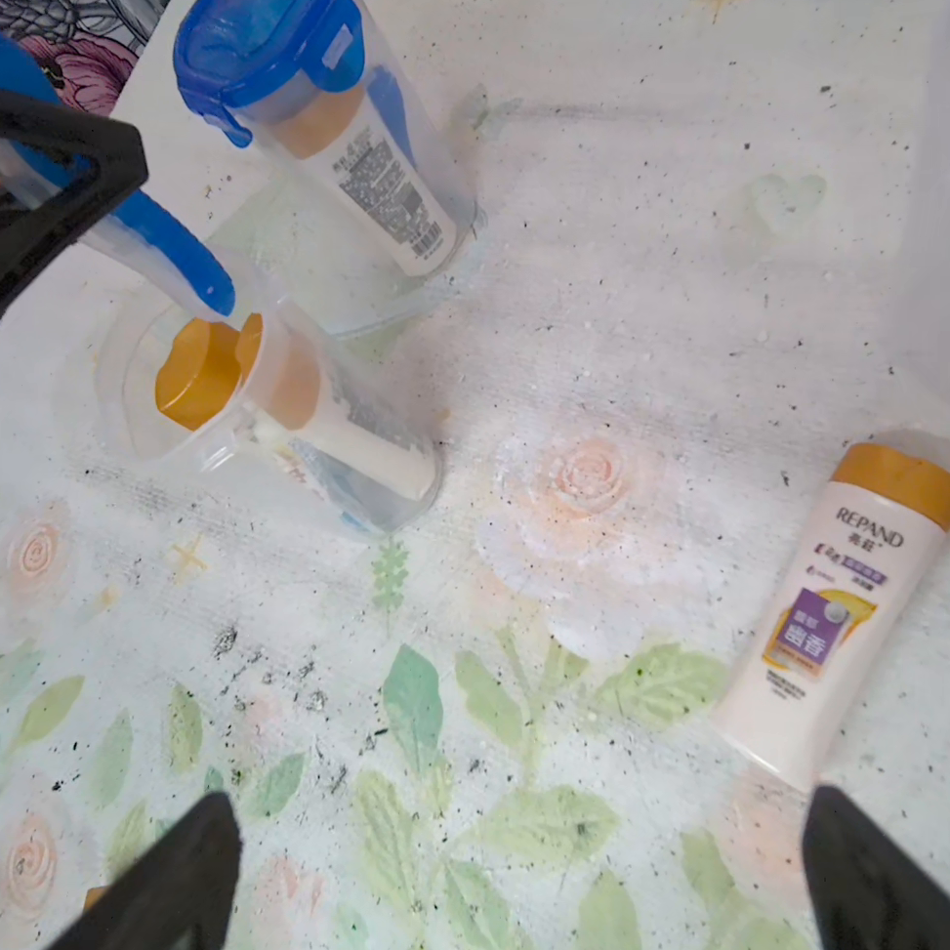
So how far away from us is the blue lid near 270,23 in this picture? 10.3 inches.
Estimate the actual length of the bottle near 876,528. 4.6 inches, roughly.
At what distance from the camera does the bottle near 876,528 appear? It's roughly 9.4 inches from the lens.
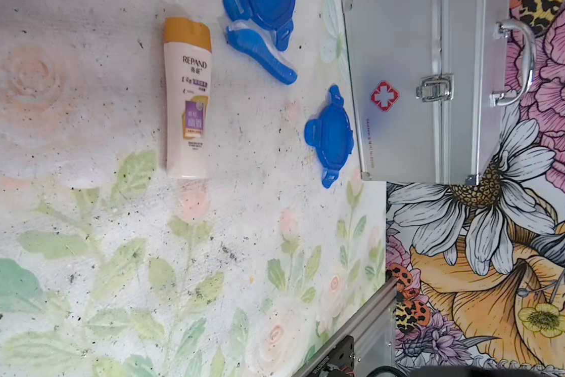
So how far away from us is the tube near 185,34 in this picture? 10.7 inches.
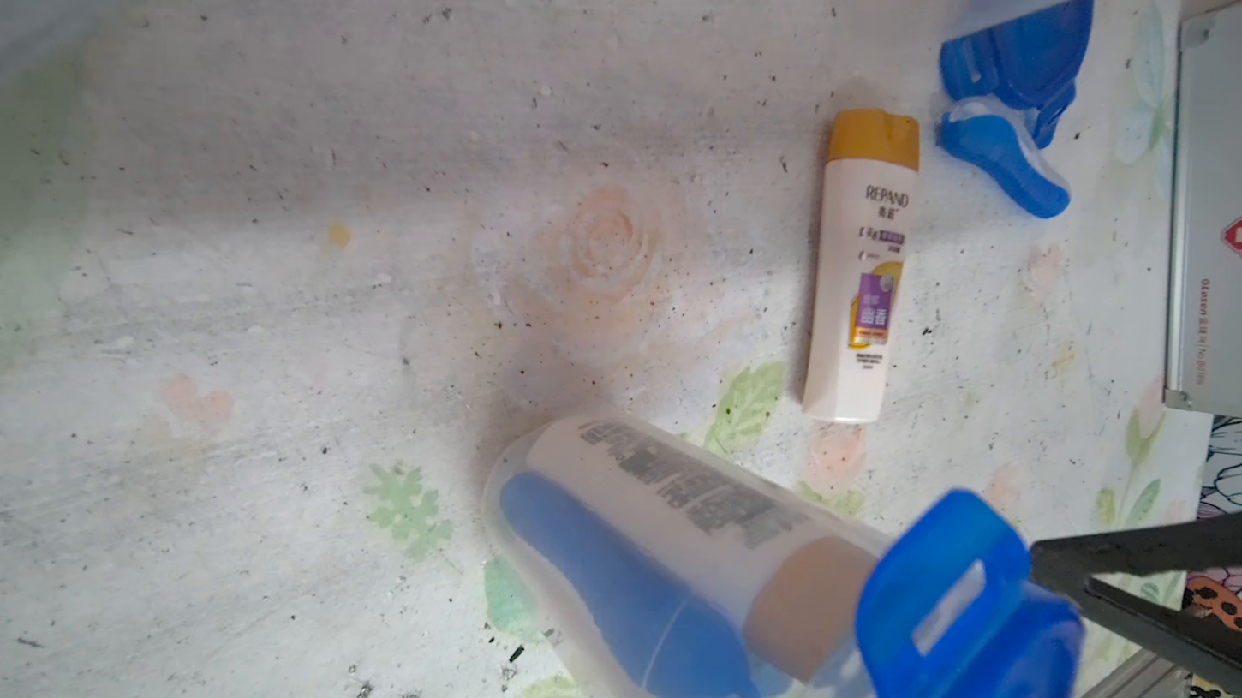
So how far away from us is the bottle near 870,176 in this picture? 9.1 inches.
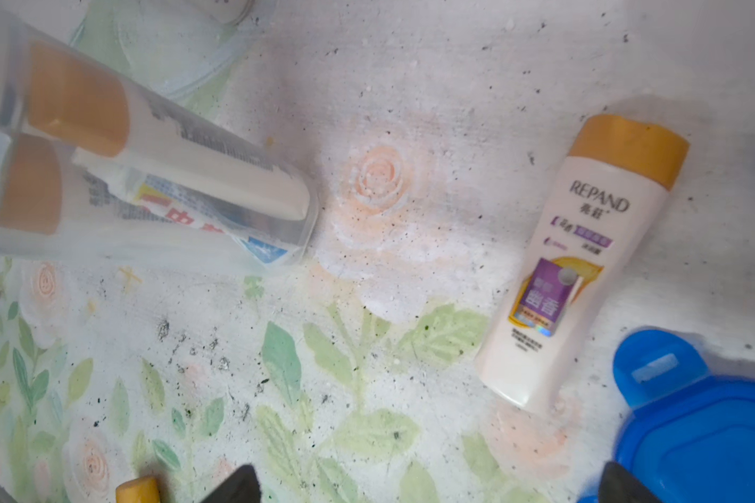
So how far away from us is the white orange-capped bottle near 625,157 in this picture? 5.5 inches.
